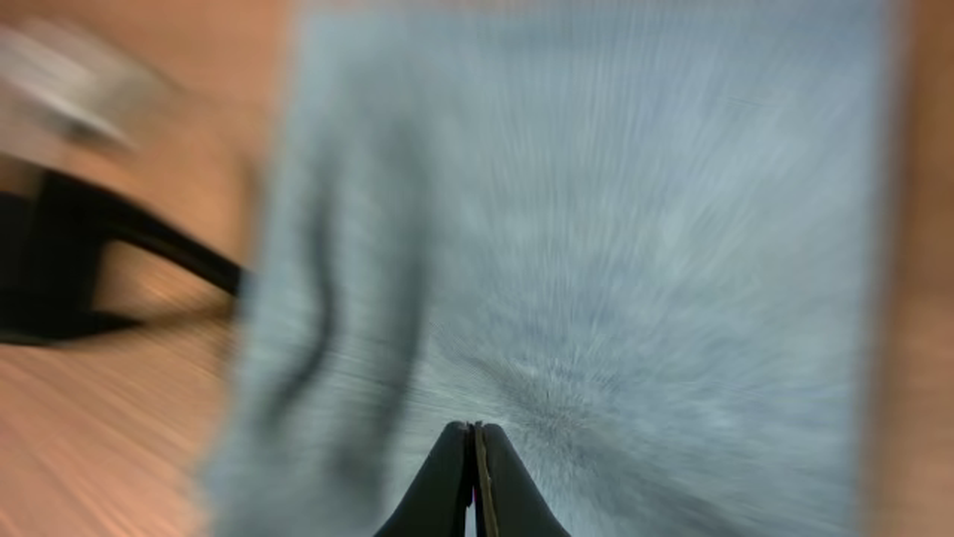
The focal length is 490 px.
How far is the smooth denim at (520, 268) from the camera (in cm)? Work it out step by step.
Real size ≈ 30.9 cm
Edge pixels: (254, 268), (877, 268)
Size in the image = 877 - 254 = 623 px
Distance = focal length * real size / size in the image = 490 * 30.9 / 623 = 24.3 cm
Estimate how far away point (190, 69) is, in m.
0.332
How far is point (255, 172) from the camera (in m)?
0.301
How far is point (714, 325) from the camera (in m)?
0.205
